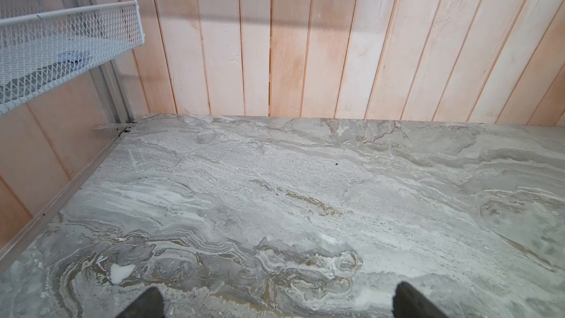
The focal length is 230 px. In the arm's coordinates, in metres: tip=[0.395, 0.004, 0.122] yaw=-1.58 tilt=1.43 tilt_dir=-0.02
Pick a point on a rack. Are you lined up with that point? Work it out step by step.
Rack: at (4, 70)
Spot straight below the gripper: below the picture
Offset right in the picture ≈ -0.202 m
Offset up in the picture ≈ 0.136 m
Picture right, in the arm's axes = (cos(yaw), sin(yaw)) = (cos(-1.58), sin(-1.58)) = (-0.009, -1.000)
Picture up, in the arm's axes = (-sin(yaw), cos(yaw)) = (1.000, -0.009)
Move = offset right × picture right + offset up × picture up = -0.202 × (-0.009, -1.000) + 0.136 × (1.000, -0.009) = (0.138, 0.201) m
New position = tip + move = (0.395, 0.004) + (0.138, 0.201) = (0.533, 0.205) m
Distance to move = √(0.138² + 0.201²) = 0.244 m
Lined up (within 0.02 m)? 0.244 ≥ 0.02, so no
